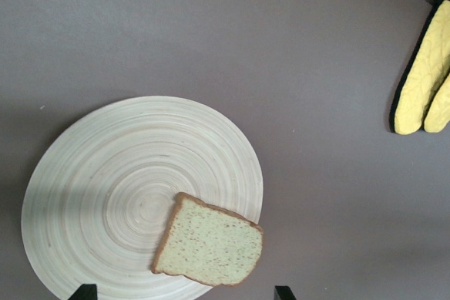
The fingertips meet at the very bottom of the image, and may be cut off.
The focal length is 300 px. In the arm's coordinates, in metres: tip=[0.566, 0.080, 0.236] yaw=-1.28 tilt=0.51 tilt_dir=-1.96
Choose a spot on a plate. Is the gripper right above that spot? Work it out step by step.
Plate: at (102, 197)
Going straight down, the gripper lands at: (121, 164)
Offset right in the image ≈ -0.027 m
Offset up in the image ≈ -0.039 m
Image right, in the arm's axes = (cos(yaw), sin(yaw)) = (cos(-1.28), sin(-1.28)) = (0.287, -0.958)
Image up, in the arm's axes = (-sin(yaw), cos(yaw)) = (0.958, 0.287)
Move = offset right · image right + offset up · image up = -0.027 · (0.287, -0.958) + (-0.039) · (0.958, 0.287) = (-0.045, 0.015) m
Target = tip + move = (0.566, 0.080) + (-0.045, 0.015) = (0.521, 0.095) m
Length of the move = √((-0.045)² + 0.015²) = 0.047 m
Lined up (within 0.02 m)? 0.047 ≥ 0.02, so no
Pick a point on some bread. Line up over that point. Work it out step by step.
Bread: at (209, 241)
Going straight down, the gripper lands at: (121, 164)
Offset right in the image ≈ 0.100 m
Offset up in the image ≈ -0.119 m
Image right, in the arm's axes = (cos(yaw), sin(yaw)) = (cos(-1.28), sin(-1.28)) = (0.287, -0.958)
Image up, in the arm's axes = (-sin(yaw), cos(yaw)) = (0.958, 0.287)
Move = offset right · image right + offset up · image up = 0.100 · (0.287, -0.958) + (-0.119) · (0.958, 0.287) = (-0.085, -0.130) m
Target = tip + move = (0.566, 0.080) + (-0.085, -0.130) = (0.481, -0.050) m
Length of the move = √((-0.085)² + (-0.130)²) = 0.155 m
Lined up already (within 0.02 m)? 0.155 ≥ 0.02, so no
